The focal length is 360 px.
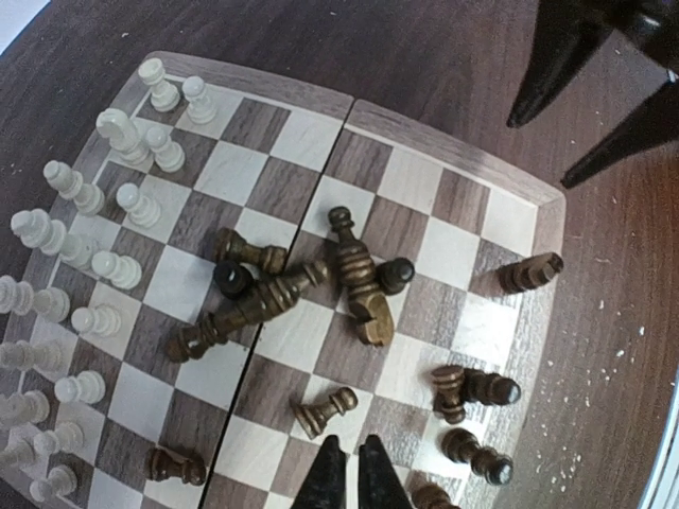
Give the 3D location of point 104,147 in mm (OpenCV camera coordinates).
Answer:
(-141, -67, 165)

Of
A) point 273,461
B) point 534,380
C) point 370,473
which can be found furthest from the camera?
point 534,380

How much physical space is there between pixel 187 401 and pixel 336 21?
0.27m

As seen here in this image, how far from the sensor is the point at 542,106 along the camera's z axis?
0.425ft

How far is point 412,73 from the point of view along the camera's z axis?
0.23m

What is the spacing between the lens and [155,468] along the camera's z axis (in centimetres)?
12.5

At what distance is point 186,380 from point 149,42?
248 mm

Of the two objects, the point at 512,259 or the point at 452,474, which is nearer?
the point at 452,474

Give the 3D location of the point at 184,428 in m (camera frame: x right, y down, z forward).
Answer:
(-0.076, 0.076, 0.141)

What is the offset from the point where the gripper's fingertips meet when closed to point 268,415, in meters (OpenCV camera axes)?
(-0.037, 0.014, 0.055)

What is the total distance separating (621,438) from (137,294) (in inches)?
12.86

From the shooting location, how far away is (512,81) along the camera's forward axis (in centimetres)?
24.2

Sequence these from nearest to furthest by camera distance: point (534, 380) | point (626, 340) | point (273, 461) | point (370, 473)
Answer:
point (370, 473) → point (273, 461) → point (534, 380) → point (626, 340)

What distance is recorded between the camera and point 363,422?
0.502ft

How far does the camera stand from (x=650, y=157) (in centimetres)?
25.3

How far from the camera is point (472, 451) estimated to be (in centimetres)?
13.5

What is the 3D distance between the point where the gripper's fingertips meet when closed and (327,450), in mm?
15

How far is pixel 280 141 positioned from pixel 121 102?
10.9cm

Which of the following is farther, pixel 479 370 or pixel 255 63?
pixel 255 63

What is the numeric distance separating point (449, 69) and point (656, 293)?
0.810ft

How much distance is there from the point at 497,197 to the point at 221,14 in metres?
0.25

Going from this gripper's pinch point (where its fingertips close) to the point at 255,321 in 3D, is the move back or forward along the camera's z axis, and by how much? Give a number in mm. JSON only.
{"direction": "forward", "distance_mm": 51}

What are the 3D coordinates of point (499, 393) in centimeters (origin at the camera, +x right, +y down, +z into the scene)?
(5.9, 5.1, 12.6)

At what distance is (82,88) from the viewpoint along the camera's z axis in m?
0.20

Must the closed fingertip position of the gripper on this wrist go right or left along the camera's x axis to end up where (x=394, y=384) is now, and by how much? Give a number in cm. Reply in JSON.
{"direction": "right", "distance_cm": 2.0}

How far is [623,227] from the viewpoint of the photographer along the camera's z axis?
0.745 ft

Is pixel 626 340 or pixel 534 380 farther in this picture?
pixel 626 340
